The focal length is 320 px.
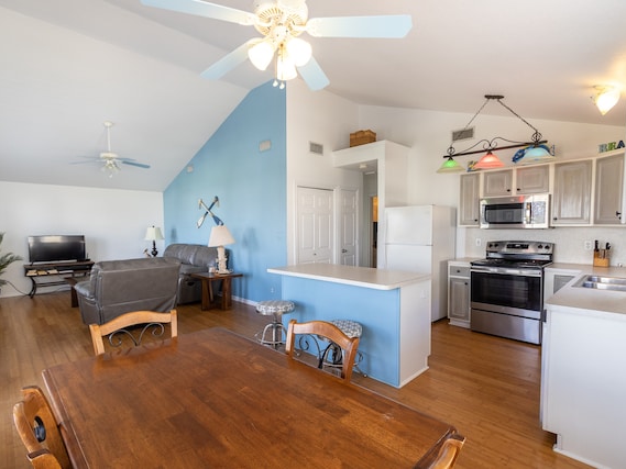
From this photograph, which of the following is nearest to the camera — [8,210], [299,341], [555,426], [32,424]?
[32,424]

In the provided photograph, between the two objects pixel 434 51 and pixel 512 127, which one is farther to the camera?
pixel 512 127

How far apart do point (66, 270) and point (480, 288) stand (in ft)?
25.5

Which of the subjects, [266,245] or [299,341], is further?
[266,245]

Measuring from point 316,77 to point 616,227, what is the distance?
3.97 meters

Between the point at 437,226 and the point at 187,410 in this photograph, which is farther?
the point at 437,226

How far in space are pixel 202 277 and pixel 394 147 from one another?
3.80 metres

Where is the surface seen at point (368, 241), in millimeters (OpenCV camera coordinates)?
(1138, 135, 6697)

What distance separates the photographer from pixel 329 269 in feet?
11.3

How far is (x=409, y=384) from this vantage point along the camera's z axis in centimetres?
287

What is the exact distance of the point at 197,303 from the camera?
6.02m

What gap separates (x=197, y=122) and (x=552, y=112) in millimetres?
5769

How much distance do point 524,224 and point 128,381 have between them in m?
4.51

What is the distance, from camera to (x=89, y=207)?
7646 millimetres

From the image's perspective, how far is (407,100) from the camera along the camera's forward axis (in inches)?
193

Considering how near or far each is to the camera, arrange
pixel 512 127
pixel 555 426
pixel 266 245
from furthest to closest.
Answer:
1. pixel 266 245
2. pixel 512 127
3. pixel 555 426

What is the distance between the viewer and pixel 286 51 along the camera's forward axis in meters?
1.76

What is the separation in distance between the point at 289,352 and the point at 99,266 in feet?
11.2

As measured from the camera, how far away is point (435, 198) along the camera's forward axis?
17.3ft

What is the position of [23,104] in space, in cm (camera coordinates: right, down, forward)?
(-433, -194, 489)

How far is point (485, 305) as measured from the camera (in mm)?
4136

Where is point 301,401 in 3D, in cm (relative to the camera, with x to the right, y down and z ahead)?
(-4, 61, 119)

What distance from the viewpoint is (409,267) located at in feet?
15.6
